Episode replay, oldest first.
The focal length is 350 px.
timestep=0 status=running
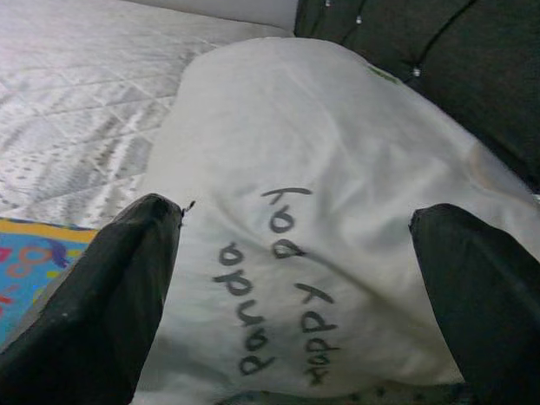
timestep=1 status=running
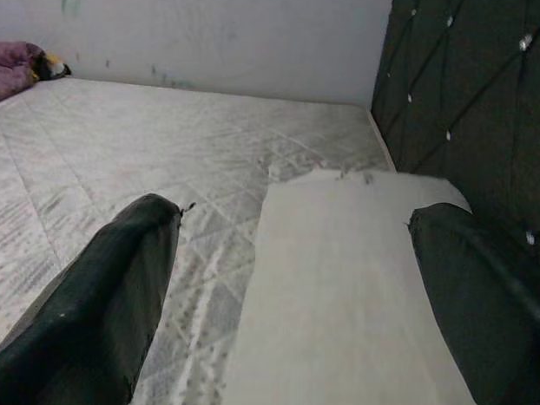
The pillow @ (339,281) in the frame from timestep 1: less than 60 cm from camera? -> yep
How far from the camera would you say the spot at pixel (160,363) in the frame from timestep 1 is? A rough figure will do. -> around 44 cm
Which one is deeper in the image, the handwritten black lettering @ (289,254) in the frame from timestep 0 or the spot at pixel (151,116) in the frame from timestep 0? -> the spot at pixel (151,116) in the frame from timestep 0
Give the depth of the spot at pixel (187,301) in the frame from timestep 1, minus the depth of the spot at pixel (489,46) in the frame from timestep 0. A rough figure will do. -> 18 cm
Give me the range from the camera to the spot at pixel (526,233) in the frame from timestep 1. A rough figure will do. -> around 40 cm
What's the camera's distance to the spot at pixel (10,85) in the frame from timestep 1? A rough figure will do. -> around 114 cm
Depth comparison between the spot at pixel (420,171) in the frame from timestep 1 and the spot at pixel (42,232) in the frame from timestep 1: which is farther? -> the spot at pixel (420,171) in the frame from timestep 1
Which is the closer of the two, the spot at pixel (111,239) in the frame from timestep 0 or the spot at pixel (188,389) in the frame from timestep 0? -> the spot at pixel (111,239) in the frame from timestep 0
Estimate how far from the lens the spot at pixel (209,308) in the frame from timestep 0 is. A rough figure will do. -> around 22 cm
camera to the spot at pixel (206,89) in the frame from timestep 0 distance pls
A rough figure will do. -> around 40 cm
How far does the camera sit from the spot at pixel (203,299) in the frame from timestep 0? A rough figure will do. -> around 22 cm
